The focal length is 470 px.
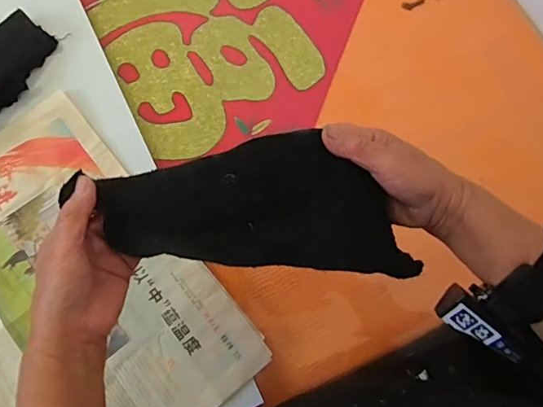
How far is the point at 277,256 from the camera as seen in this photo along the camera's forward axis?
33.7 centimetres

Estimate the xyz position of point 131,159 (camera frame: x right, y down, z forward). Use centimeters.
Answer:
(-16.1, -5.0, 52.6)

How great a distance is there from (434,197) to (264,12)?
1.281 feet

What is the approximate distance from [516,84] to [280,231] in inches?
20.39

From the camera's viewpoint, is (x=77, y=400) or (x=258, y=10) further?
(x=258, y=10)

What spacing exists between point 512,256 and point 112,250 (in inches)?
11.55

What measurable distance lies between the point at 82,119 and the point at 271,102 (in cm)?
22.9

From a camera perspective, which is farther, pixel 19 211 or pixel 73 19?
pixel 73 19

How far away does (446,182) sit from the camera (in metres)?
0.353

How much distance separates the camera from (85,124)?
0.528 meters

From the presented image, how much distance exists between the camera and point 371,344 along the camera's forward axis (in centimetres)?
52.4

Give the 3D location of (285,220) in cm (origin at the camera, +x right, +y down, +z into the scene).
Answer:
(1.0, 1.2, 34.3)

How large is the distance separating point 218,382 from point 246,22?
17.65 inches

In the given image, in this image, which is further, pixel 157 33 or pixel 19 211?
pixel 157 33

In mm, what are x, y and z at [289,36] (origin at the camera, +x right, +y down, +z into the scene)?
(22, -219, 613)

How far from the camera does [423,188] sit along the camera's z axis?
13.68 inches

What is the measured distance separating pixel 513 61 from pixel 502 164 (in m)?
0.154

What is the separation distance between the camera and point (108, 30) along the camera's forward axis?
591 millimetres

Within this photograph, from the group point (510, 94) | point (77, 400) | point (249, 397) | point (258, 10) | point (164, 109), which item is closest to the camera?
point (77, 400)

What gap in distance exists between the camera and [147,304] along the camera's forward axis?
482 mm

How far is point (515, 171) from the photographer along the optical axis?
739 millimetres

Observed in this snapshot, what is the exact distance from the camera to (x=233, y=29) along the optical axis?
0.609 meters

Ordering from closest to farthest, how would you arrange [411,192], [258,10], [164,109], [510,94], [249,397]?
[411,192]
[249,397]
[164,109]
[258,10]
[510,94]
